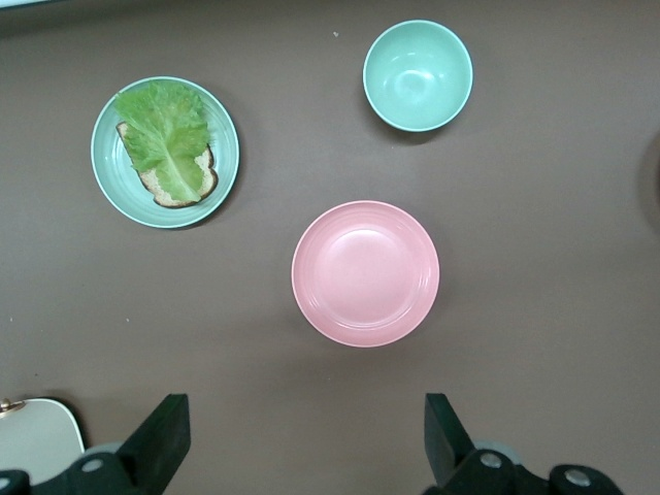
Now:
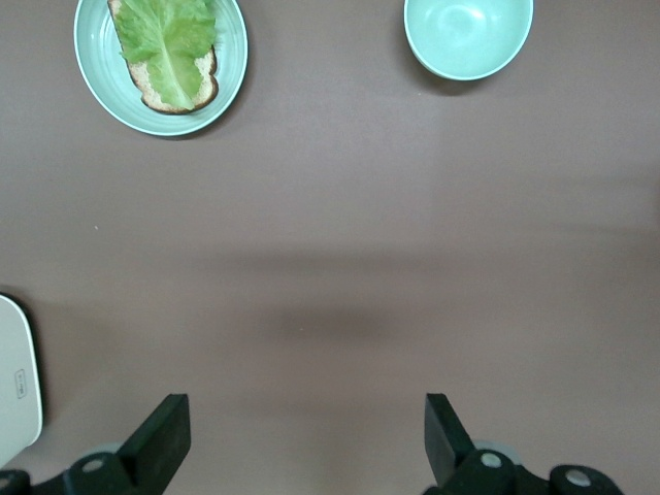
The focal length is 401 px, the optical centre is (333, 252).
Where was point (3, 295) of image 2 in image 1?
[52, 399]
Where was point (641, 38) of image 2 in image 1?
[570, 66]
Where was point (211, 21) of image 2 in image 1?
[204, 124]
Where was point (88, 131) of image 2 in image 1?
[110, 236]
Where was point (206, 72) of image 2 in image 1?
[206, 167]
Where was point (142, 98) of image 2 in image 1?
[154, 199]
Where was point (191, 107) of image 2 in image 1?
[198, 199]
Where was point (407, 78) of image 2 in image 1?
[379, 137]
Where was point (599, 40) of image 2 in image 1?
[535, 74]
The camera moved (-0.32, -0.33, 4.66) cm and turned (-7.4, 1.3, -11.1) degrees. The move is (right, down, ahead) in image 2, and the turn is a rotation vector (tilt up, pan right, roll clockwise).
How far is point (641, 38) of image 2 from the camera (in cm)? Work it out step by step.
Match in image 1: (570, 66)
Lens distortion: small
With the camera's turn undone = (570, 66) rotated by (7.4, -1.3, 11.1) degrees = (610, 55)
Parallax in x = 610 - 641 = -31 px
Pixels from centre = 610 - 333 = 277 px
Depth = (focal length × move right - pixels from centre × move ahead) / parallax = (401 × (-0.32) - 277 × 4.66) / (-31) = (-128.32 - 1290.82) / (-31) = -1419.14 / (-31) = 45.8 cm
